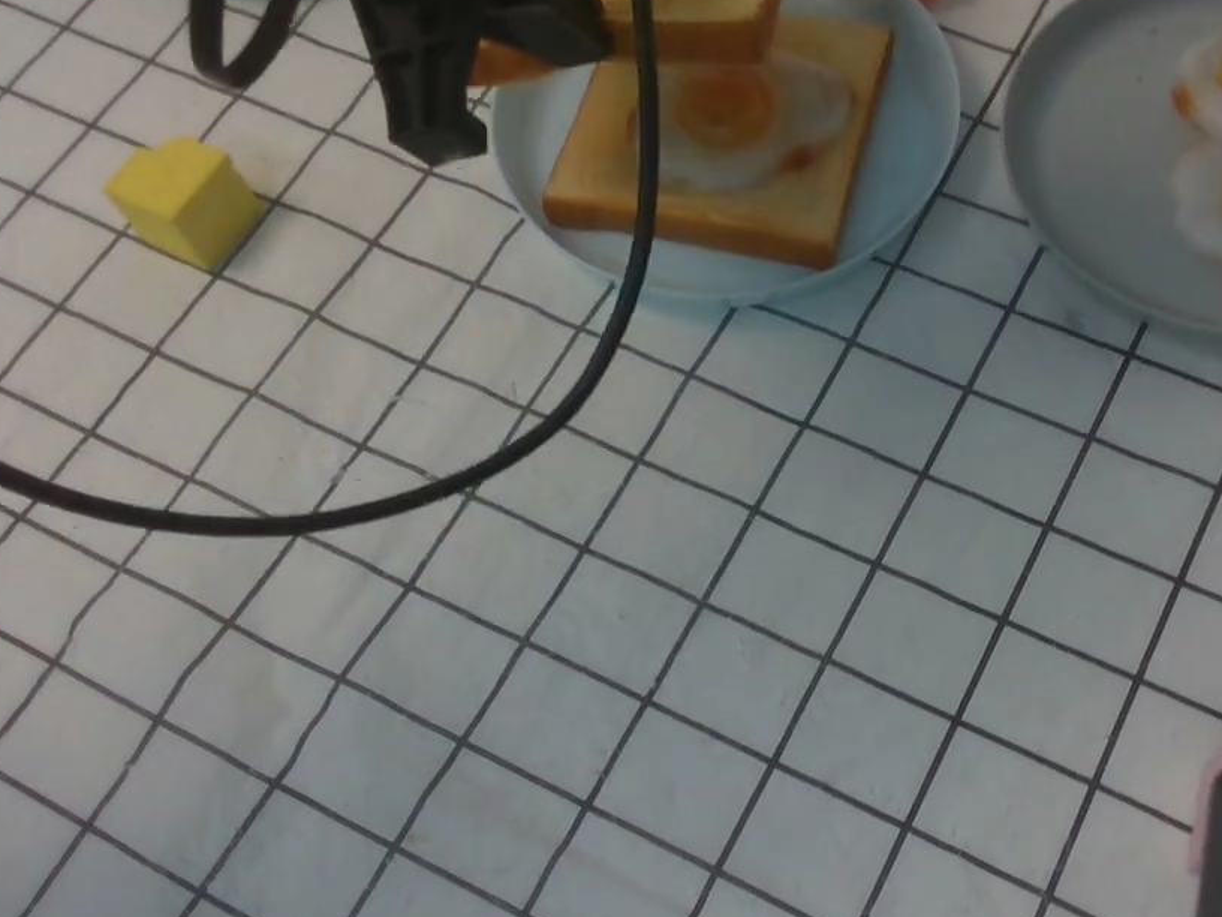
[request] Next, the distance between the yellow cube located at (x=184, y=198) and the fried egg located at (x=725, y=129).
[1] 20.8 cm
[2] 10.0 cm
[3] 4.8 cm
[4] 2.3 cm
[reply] [1] 20.8 cm
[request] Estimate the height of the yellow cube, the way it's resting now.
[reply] 3.5 cm
